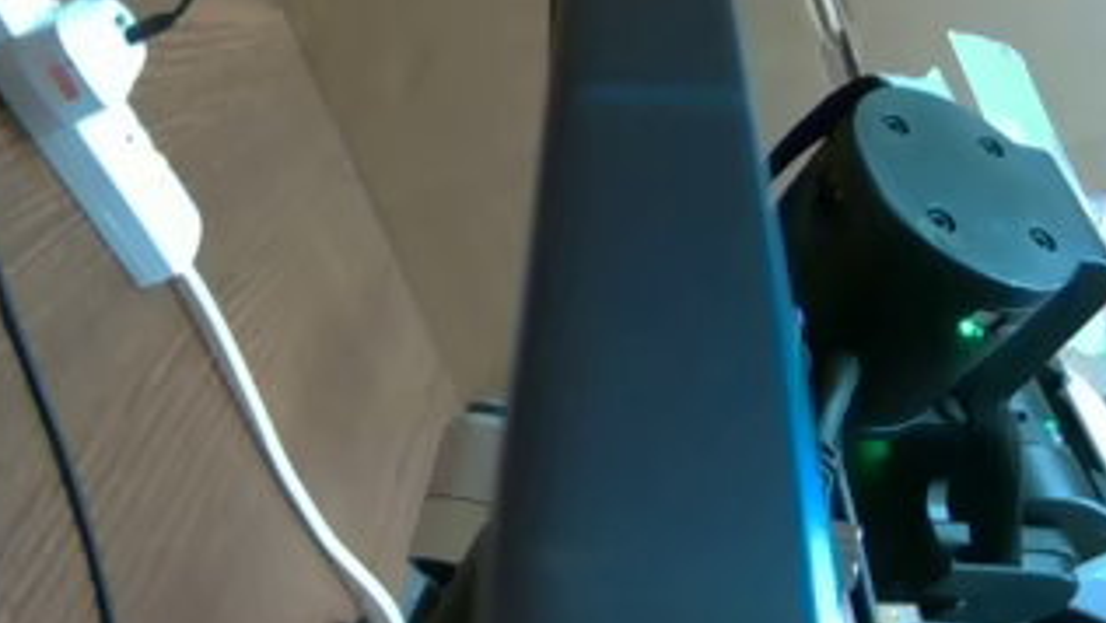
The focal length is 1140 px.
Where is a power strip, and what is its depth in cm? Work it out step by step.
Position in the image: (61, 64)
Edge pixels: (26, 126), (137, 46)
Apparent span = √((137 − 26)² + (126 − 46)²) = 137 px
True span ≈ 6.5 cm
Depth = focal length × true span ÷ apparent span = 1140 × 6.5 ÷ 137 = 54.1 cm
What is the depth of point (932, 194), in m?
0.24
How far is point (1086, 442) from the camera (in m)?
0.32
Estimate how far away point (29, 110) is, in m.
0.54
